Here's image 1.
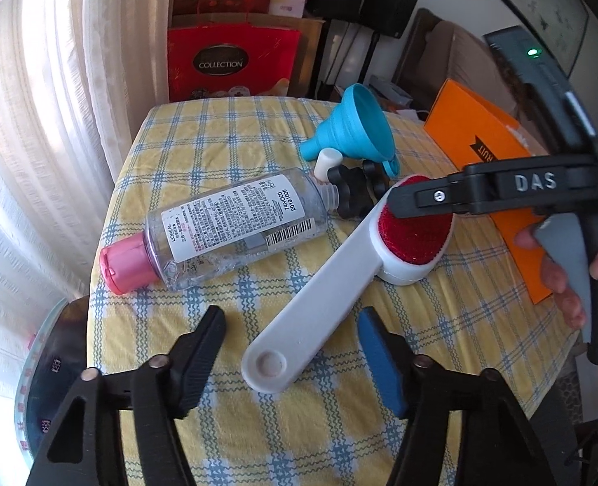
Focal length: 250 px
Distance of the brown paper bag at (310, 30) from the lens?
That's 47.4 cm.
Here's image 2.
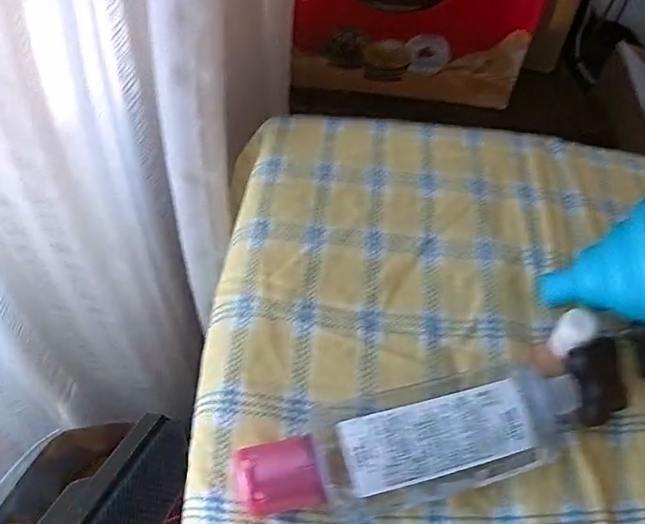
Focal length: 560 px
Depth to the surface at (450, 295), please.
Approximately 26.8 cm.
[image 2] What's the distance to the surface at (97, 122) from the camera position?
Approximately 29.4 cm.
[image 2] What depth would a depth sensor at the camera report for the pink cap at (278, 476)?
About 19.0 cm from the camera.
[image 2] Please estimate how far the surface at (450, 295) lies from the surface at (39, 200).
I'd say 24.2 cm.
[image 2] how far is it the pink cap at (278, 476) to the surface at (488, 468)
Roughly 7.7 cm in a straight line.
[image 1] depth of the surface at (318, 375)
11.2 cm from the camera.
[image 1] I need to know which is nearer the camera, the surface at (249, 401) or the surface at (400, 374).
Going with the surface at (400, 374).
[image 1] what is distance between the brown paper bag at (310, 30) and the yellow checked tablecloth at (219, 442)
That's roughly 73.8 cm.
